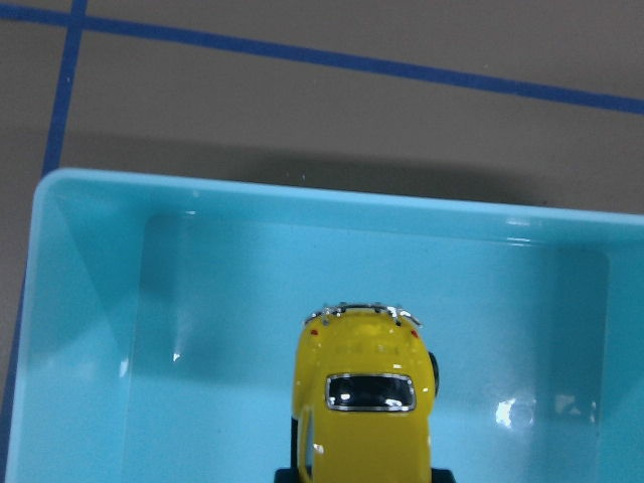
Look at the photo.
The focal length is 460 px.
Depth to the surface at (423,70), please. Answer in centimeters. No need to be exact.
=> About 32 centimeters
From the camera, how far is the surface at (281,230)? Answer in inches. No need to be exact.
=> About 12 inches
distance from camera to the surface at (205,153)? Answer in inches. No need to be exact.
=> About 12 inches
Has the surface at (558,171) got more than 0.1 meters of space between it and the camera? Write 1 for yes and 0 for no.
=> 1
